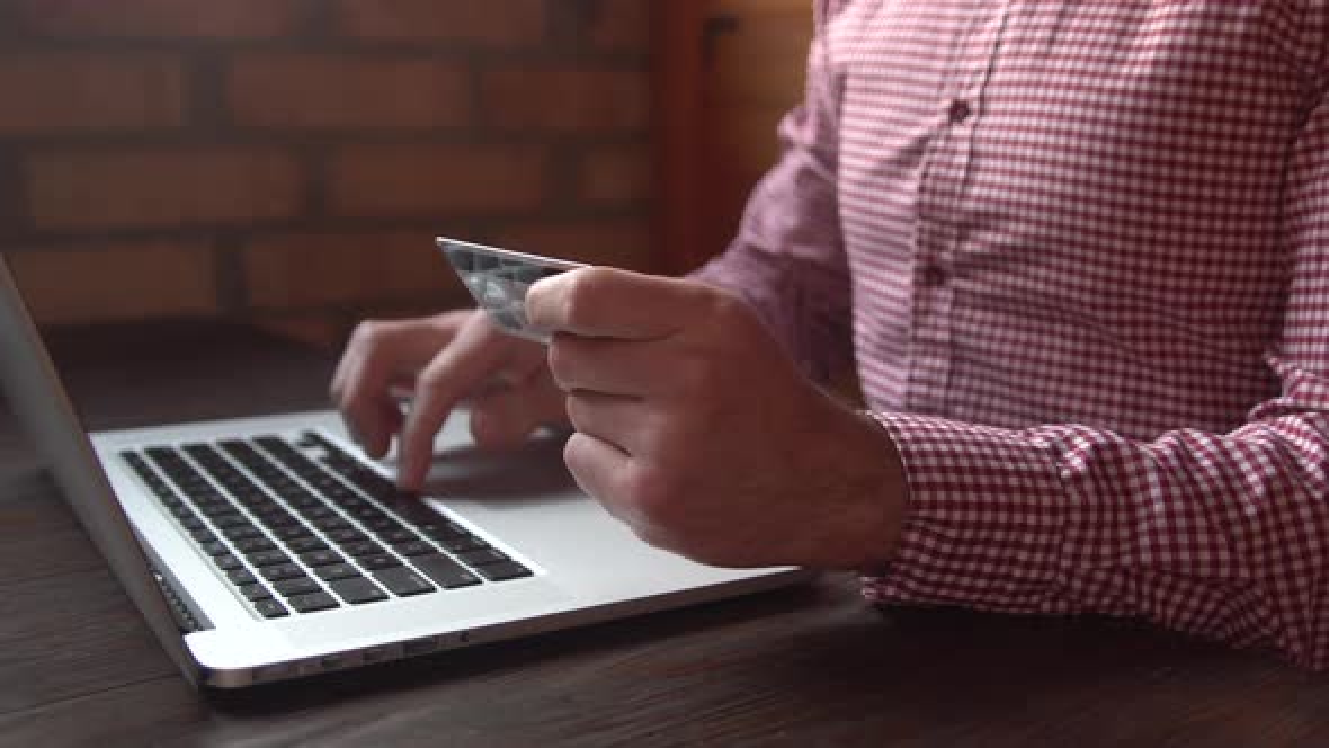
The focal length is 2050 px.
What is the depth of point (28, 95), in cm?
150.2
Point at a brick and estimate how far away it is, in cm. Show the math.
Location: (161, 188)
Endpoints: (28, 192), (302, 183)
Apparent size = √((302 - 28)² + (192 - 183)²) = 274 px
Actual size ≈ 21.2 cm
Depth = focal length × actual size / apparent size = 2050 × 21.2 / 274 = 158.6 cm
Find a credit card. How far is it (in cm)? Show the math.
Location: (503, 282)
Endpoints: (435, 239), (548, 334)
Apparent size = √((548 - 435)² + (334 - 239)²) = 148 px
Actual size ≈ 5.7 cm
Depth = focal length × actual size / apparent size = 2050 × 5.7 / 148 = 79.0 cm
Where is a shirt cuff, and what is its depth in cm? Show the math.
Location: (976, 519)
Endpoints: (933, 417), (1012, 611)
Apparent size = √((1012 - 933)² + (611 - 417)²) = 209 px
Actual size ≈ 8.5 cm
Depth = focal length × actual size / apparent size = 2050 × 8.5 / 209 = 83.4 cm
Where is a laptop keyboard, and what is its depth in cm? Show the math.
Location: (311, 523)
Endpoints: (122, 456), (528, 573)
Apparent size = √((528 - 122)² + (573 - 456)²) = 423 px
Actual size ≈ 18.0 cm
Depth = focal length × actual size / apparent size = 2050 × 18.0 / 423 = 87.2 cm
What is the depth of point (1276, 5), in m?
0.936
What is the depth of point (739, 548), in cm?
79.2
